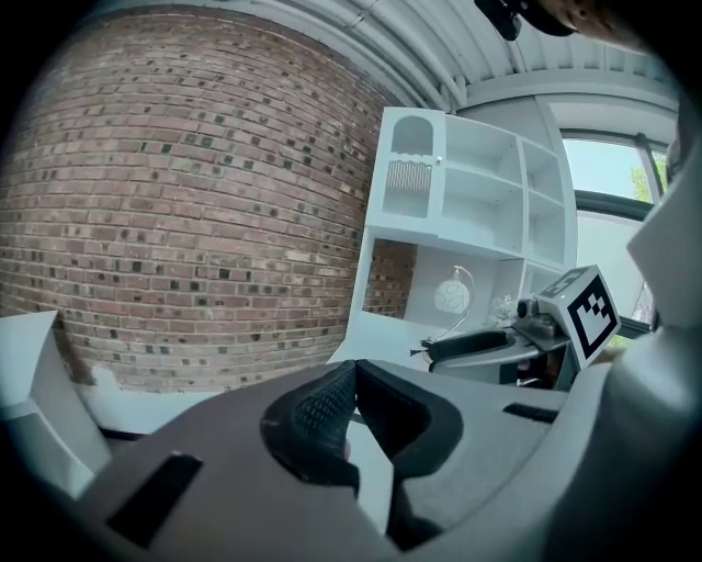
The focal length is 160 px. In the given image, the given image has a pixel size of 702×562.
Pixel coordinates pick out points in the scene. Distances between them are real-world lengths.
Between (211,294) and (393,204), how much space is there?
0.848 m

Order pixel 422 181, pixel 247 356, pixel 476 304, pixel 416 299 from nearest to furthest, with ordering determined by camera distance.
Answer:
1. pixel 422 181
2. pixel 247 356
3. pixel 476 304
4. pixel 416 299

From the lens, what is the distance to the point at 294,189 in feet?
2.294

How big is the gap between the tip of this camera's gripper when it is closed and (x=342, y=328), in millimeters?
972

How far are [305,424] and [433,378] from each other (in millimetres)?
63

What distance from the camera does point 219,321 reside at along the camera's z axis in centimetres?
60.3

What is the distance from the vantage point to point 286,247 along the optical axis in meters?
0.736

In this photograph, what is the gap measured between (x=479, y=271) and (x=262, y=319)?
1183mm

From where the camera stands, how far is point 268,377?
0.781m

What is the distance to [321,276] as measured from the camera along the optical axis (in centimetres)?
87.9

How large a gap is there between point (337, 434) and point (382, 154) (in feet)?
2.858

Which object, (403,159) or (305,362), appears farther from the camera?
(305,362)

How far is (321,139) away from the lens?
0.712 meters

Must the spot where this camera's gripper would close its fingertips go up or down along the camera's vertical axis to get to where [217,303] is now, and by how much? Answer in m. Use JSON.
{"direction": "down", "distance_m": 0.045}

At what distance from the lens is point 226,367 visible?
0.638 m

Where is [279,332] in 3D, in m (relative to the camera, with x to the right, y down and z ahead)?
(-0.378, 0.264, 0.785)

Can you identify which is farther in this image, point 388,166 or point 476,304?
point 476,304

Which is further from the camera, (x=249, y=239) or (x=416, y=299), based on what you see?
(x=416, y=299)

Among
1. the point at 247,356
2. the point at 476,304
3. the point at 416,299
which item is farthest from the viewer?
the point at 416,299

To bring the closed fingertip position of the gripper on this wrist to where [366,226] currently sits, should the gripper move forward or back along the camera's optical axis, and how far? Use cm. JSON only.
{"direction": "forward", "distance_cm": 57.1}

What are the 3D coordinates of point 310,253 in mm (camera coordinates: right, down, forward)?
(-214, -138, 817)

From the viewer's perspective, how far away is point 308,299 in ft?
2.815

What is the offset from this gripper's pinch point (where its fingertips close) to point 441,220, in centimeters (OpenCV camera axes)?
(33.9, -29.1, 47.9)

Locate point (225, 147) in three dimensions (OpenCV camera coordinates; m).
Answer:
(-0.528, -0.549, 0.472)

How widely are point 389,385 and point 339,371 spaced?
34 millimetres

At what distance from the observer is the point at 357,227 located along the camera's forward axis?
37.91 inches

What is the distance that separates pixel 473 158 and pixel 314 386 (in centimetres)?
126.1
